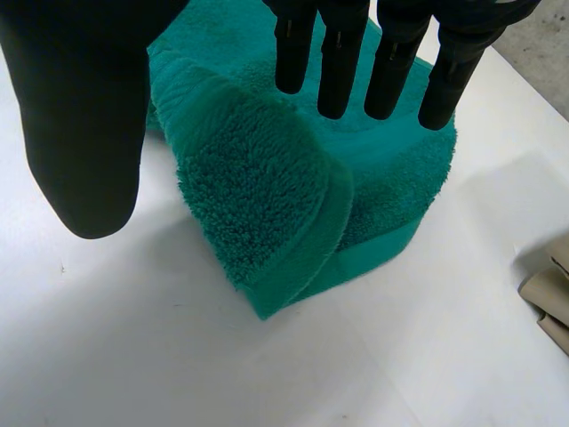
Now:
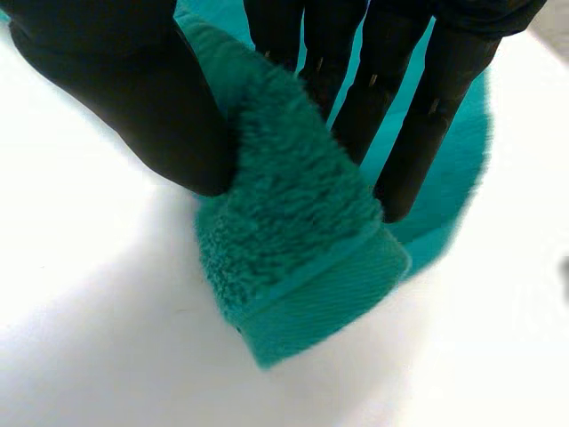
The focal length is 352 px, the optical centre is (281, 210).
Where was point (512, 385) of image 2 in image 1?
[471, 365]
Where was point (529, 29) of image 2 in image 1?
[493, 45]
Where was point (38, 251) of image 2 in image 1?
[60, 253]
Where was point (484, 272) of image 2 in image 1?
[449, 268]
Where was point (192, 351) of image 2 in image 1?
[196, 339]
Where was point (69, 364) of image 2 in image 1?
[92, 350]
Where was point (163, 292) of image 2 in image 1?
[169, 288]
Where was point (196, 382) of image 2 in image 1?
[201, 365]
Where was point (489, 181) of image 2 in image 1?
[455, 187]
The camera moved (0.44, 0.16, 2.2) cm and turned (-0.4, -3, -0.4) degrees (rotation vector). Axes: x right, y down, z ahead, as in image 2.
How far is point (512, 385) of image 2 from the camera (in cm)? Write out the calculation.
Match in image 1: (471, 365)
Lens distortion: small
With the camera's turn undone = (471, 365) rotated by (0.4, 3, 0.4) degrees = (494, 368)
Shift in x = 494 - 512 = -18 px
Pixels from centre = 494 - 281 = 213 px
Depth = (focal length * move right - pixels from centre * move ahead) / shift = (352 * 0.44 - 213 * 2.2) / (-18) = (154.88 - 468.6) / (-18) = -313.72 / (-18) = 17.4 cm
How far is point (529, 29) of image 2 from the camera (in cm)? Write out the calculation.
Match in image 1: (493, 45)
Lens distortion: small
With the camera's turn undone = (493, 45) rotated by (0.4, 3, 0.4) degrees = (521, 38)
Shift in y = 38 - 29 = 9 px, too small to triangulate
Estimated depth ~ 50.5 cm
